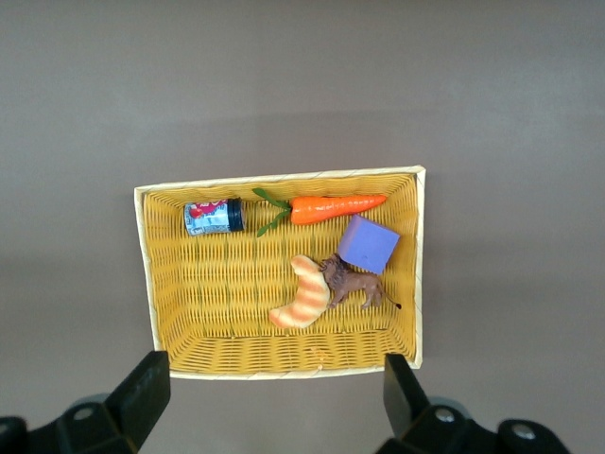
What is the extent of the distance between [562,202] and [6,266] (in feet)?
2.84

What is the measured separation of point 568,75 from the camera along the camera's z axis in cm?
51.8

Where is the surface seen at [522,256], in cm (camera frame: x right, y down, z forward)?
(33.4, 4.4, 55.9)

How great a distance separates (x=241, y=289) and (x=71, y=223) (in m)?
0.28

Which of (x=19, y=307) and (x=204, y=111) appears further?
(x=19, y=307)

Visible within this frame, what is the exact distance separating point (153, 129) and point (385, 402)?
0.52 m

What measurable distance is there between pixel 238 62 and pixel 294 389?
0.51 meters

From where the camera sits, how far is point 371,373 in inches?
23.12

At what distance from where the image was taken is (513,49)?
0.52 meters

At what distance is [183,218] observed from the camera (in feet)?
1.80

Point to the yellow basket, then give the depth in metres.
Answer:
(285,369), 0.535 metres

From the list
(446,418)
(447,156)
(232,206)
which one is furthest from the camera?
(447,156)

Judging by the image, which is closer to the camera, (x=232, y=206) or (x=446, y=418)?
(x=446, y=418)

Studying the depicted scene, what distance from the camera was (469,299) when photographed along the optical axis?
57.0 centimetres

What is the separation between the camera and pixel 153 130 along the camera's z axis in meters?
0.54

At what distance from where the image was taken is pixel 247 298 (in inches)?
22.56

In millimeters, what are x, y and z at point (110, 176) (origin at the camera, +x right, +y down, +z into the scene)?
(-294, -78, 549)

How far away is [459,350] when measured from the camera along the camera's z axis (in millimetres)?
583
